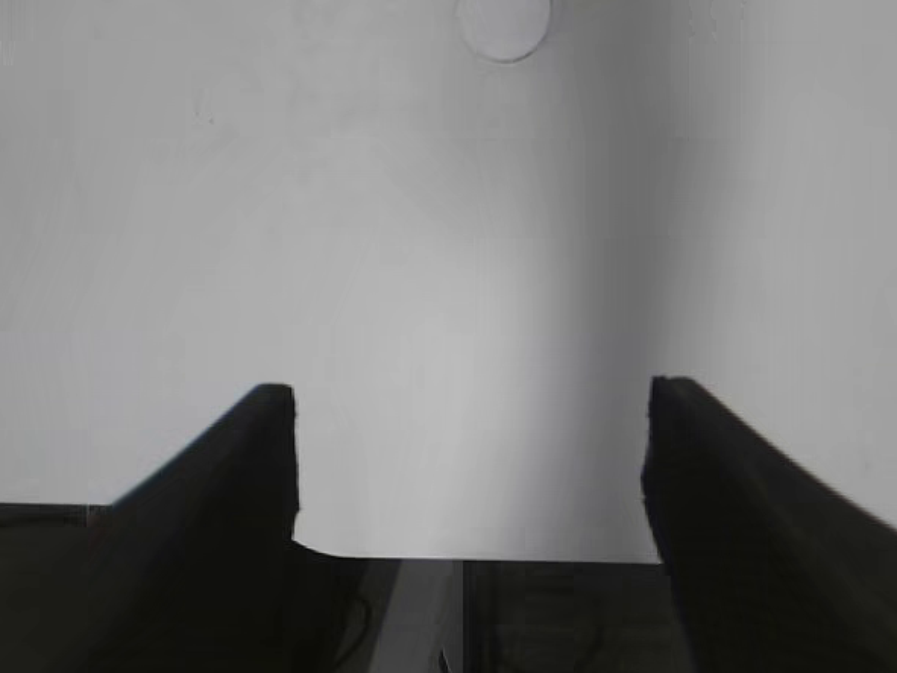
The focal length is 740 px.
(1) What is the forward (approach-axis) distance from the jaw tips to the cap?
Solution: ~23.5 cm.
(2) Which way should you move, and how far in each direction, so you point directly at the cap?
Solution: Right by 1.9 cm, then up by 4.7 cm.
